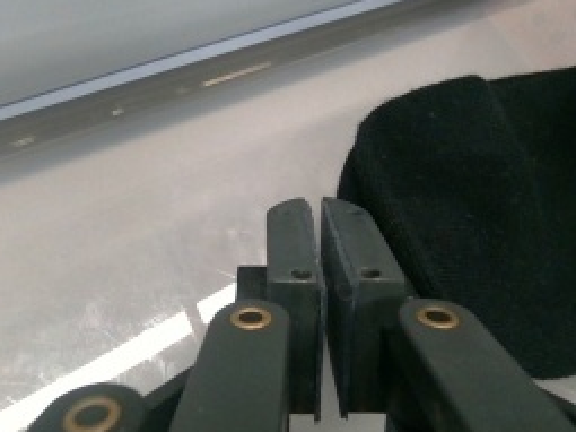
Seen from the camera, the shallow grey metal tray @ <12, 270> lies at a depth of 11.5 centimeters.
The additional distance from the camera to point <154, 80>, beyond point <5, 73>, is 2.4 centimeters.
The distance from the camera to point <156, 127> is 14.2 centimeters.
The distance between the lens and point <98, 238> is 12.3 centimeters.
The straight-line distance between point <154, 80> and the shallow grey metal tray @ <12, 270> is 6.9 centimeters.
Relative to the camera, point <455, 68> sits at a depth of 17.6 centimeters.
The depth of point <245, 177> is 13.9 centimeters.
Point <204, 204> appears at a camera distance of 13.3 centimeters.
